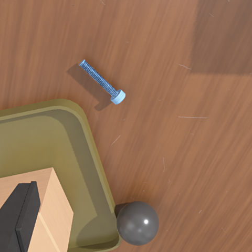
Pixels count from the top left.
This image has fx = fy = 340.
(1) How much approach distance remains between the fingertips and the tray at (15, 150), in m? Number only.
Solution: 0.144
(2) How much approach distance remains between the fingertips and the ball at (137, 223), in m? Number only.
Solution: 0.112
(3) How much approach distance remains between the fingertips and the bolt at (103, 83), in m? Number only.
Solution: 0.138
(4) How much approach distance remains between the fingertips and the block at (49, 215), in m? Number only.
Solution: 0.098
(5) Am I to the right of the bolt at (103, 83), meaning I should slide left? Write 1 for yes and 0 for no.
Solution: 1
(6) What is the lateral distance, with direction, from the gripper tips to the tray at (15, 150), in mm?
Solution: left by 103
